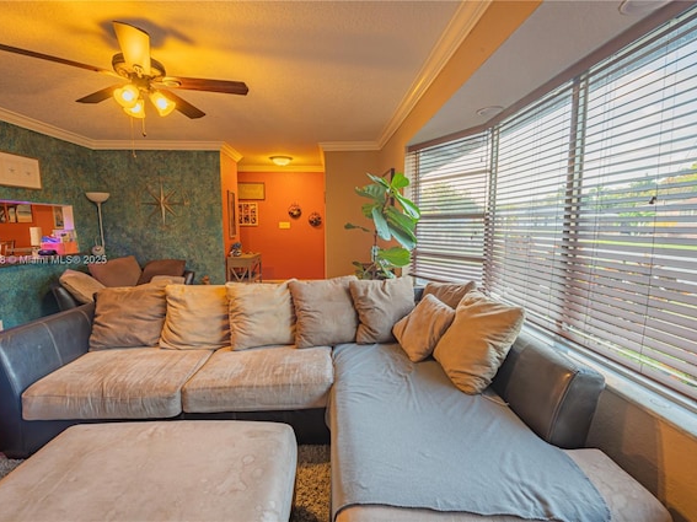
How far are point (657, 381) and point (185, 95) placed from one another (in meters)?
3.67

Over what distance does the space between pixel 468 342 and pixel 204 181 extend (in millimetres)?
4265

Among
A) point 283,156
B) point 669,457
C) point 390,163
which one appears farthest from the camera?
point 283,156

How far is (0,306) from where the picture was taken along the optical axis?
293 cm

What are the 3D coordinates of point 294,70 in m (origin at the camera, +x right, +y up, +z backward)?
(-0.41, 1.44, -2.32)

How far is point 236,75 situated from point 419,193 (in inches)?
80.9

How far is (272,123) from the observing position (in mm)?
3528

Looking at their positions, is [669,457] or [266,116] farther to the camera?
[266,116]

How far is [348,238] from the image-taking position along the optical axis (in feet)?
15.2

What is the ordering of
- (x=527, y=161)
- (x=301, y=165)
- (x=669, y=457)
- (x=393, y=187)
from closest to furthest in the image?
(x=669, y=457) → (x=527, y=161) → (x=393, y=187) → (x=301, y=165)

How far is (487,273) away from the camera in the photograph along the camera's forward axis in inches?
104

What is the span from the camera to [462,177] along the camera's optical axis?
9.50ft

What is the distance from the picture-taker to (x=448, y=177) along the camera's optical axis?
3037 millimetres

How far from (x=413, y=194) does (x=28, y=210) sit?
424 cm

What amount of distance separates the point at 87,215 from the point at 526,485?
17.6 feet

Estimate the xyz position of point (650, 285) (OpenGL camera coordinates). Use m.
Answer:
(1.20, -0.10, -1.25)

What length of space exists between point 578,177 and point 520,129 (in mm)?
730

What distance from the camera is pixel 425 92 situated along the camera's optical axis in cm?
252

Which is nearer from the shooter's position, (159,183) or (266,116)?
(266,116)

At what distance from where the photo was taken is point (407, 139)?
3.14 m

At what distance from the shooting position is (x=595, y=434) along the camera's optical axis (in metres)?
1.29

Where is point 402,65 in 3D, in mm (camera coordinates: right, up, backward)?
(394, 1436, -2268)

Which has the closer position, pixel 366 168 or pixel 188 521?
pixel 188 521
